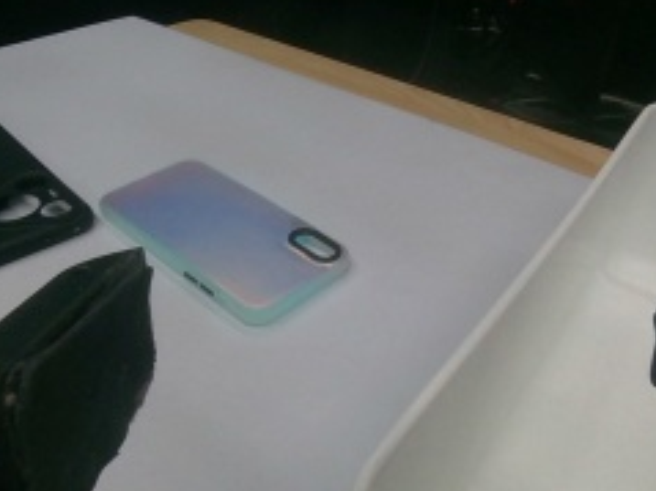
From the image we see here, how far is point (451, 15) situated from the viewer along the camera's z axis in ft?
5.23

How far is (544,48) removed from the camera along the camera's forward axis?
1972mm

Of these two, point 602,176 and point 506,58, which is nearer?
point 602,176

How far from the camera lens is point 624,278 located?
1.035 ft

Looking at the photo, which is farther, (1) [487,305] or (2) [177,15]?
(2) [177,15]

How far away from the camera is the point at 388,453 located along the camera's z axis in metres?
0.13

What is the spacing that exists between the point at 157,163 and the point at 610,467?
12.82 inches

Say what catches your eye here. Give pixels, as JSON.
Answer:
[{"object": "tray", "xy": [528, 374]}]

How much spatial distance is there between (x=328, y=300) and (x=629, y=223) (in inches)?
6.43

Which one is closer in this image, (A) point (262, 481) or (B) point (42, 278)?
(A) point (262, 481)

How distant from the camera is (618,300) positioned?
1.000 feet

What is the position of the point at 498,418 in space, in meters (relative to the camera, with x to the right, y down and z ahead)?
(0.066, 0.067, 0.228)

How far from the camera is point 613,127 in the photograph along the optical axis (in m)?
1.91

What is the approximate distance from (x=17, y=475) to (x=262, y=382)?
0.20m

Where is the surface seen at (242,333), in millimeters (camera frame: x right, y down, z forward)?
(-40, 42, 284)

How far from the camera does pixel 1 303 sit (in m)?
0.29

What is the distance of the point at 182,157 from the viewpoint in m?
0.42

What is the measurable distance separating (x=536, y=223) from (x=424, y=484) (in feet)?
0.78
